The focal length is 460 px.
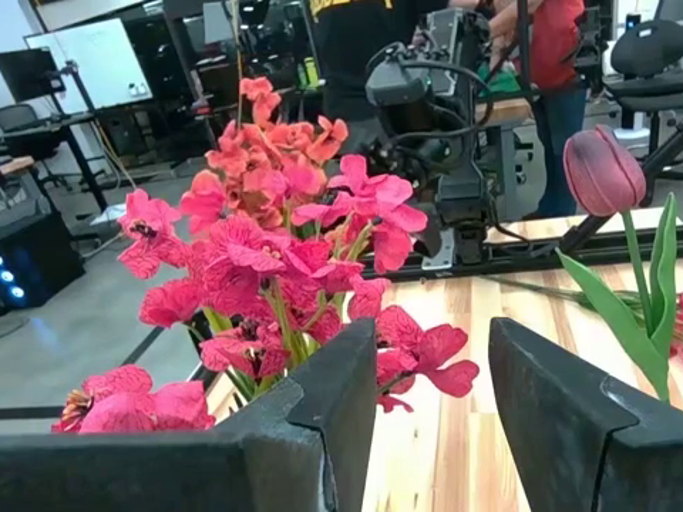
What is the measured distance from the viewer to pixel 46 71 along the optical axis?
3.475 metres

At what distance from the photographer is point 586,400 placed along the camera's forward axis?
0.063 meters

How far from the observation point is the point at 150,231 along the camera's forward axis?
211 millimetres

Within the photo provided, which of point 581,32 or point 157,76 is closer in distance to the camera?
point 581,32

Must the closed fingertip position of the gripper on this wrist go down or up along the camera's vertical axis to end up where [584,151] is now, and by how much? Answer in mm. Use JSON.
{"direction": "up", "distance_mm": 73}

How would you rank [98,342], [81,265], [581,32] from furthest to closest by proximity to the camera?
[81,265] > [98,342] > [581,32]

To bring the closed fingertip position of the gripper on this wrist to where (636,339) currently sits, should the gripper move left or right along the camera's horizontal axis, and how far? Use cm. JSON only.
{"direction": "right", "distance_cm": 14.3}

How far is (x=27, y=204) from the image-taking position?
342.8 cm

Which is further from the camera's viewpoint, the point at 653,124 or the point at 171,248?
the point at 653,124

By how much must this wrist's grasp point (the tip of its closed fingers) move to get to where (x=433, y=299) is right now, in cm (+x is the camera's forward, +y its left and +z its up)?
(61.4, -12.5, -4.9)

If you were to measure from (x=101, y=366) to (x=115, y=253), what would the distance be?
5.136ft

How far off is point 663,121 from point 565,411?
11.778 feet

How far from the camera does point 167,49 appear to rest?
471.9 centimetres

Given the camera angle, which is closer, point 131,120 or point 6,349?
point 6,349

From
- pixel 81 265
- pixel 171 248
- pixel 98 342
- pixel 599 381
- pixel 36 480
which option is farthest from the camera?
pixel 81 265

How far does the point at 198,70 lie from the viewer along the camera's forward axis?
4.014 meters

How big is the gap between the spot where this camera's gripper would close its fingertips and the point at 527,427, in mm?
32

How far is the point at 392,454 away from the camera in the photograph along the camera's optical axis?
48.5 cm

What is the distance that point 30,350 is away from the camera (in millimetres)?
2643

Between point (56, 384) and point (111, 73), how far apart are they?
3622mm

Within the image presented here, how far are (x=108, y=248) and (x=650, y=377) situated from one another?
408.5 cm

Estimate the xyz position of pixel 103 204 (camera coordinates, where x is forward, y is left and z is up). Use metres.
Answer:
(4.158, 2.019, 0.443)

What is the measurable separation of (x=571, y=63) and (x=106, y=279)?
3.091 metres

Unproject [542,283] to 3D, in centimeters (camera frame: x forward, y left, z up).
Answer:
(68.5, -31.3, -4.3)

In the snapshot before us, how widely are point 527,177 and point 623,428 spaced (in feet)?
10.674

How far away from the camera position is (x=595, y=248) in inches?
28.02

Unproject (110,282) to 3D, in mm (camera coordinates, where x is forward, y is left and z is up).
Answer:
(3237, 1529, -176)
